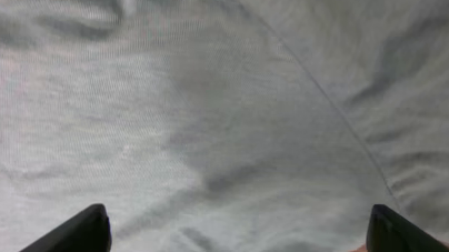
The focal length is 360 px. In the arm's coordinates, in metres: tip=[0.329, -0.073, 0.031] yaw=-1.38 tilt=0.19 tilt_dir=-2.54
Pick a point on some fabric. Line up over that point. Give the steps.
Fabric: at (239, 66)
Where the gripper would land: (230, 118)
Gap right in the image ≈ 0.003 m
Gap up in the image ≈ 0.022 m
Image right, in the arm's axes = (cos(yaw), sin(yaw)) = (cos(-1.38), sin(-1.38)) = (0.190, -0.982)
Image up, in the arm's axes = (-sin(yaw), cos(yaw)) = (0.982, 0.190)
Move = gap right × image right + gap up × image up = 0.003 × (0.190, -0.982) + 0.022 × (0.982, 0.190) = (0.022, 0.001) m
Goal = tip + move = (0.329, -0.073) + (0.022, 0.001) = (0.351, -0.072) m
Distance to move = √(0.022² + 0.001²) = 0.022 m
Lined up before the move (within 0.02 m)? 0.022 ≥ 0.02, so no
